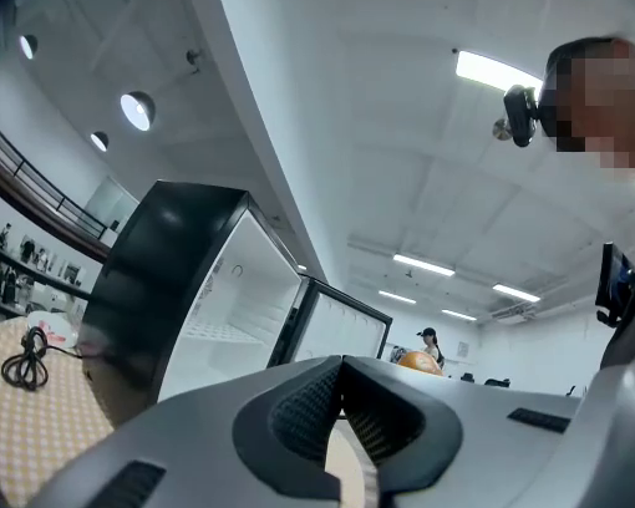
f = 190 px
Depth check: is pixel column 314, row 212 in front of pixel column 274, row 296 from the camera's point of view?
=> No
What's the distance between pixel column 274, row 296 and pixel column 298, row 197, in meters?
=> 1.5 metres or so.
Pixel column 443, row 242 further away than pixel column 298, row 197?
=> Yes
depth of pixel column 318, row 141
[meters]
=> I'd say 2.0 metres.
